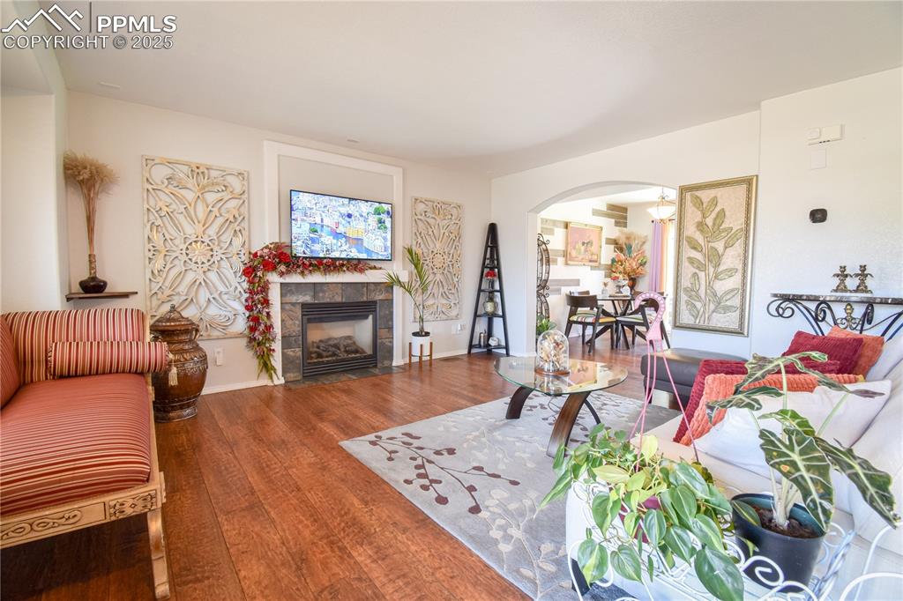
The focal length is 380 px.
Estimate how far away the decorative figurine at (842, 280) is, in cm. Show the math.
Opposite edges: (841, 265), (841, 292)
True span ≈ 19.0 cm
Span in the image = 292 - 265 = 27 px
Depth = focal length × true span / span in the image = 380 × 19.0 / 27 = 267.4 cm
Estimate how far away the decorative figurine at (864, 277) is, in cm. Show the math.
Opposite edges: (864, 264), (861, 293)
True span ≈ 19.5 cm
Span in the image = √((864 - 861)² + (293 - 264)²) = 29 px
Depth = focal length × true span / span in the image = 380 × 19.5 / 29 = 255.5 cm
